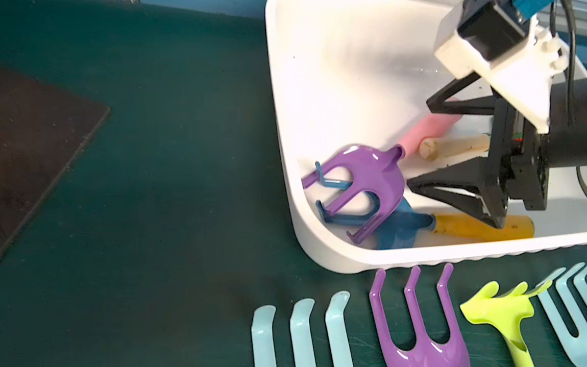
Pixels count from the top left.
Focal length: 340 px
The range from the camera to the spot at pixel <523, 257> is 29.0 cm.
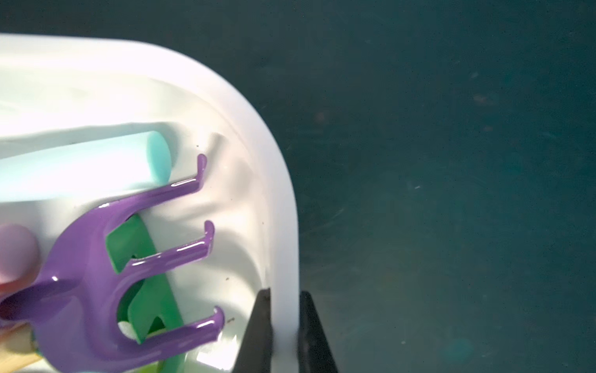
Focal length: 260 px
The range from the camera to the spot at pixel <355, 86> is 15.3 cm.
